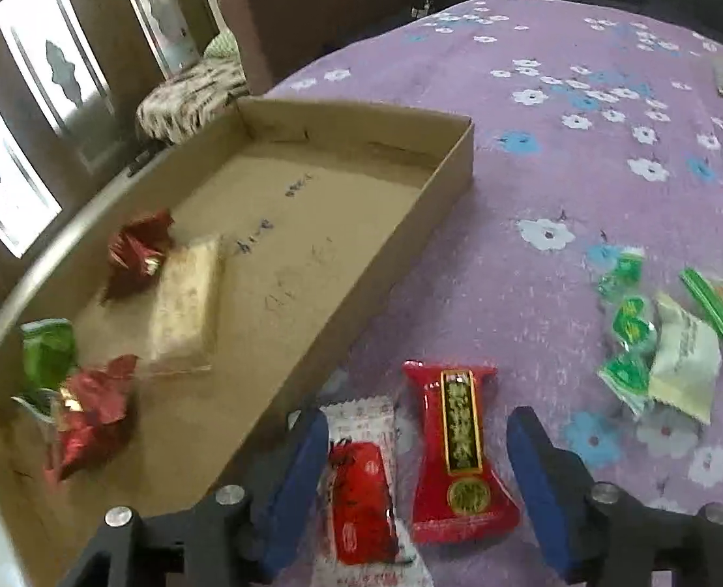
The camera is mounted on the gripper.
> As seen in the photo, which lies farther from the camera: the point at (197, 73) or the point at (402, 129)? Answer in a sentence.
Of the point at (197, 73) and the point at (402, 129), the more remote from the camera is the point at (197, 73).
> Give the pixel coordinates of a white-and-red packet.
(362, 502)
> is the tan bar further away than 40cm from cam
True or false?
False.
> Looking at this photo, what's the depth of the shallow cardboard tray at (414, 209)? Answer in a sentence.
Looking through the camera, the shallow cardboard tray at (414, 209) is about 16.4cm away.
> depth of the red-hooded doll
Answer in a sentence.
I don't see the red-hooded doll anywhere in the frame.
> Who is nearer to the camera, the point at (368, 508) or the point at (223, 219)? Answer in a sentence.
Of the point at (368, 508) and the point at (223, 219), nearest the camera position is the point at (368, 508).
